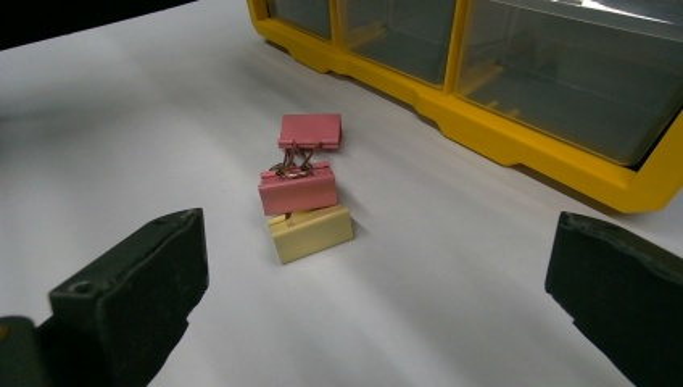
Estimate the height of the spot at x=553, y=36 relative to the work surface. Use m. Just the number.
0.077

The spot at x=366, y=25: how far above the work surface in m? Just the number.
0.053

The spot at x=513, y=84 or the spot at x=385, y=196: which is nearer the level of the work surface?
spot at x=385, y=196

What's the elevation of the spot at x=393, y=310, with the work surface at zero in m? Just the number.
0.000

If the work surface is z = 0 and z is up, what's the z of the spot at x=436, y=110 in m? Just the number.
0.017

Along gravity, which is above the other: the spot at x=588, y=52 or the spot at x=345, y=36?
spot at x=588, y=52

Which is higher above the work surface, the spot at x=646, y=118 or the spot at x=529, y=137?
spot at x=646, y=118

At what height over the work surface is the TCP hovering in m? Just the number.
0.070

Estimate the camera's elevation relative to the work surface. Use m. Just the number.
0.155

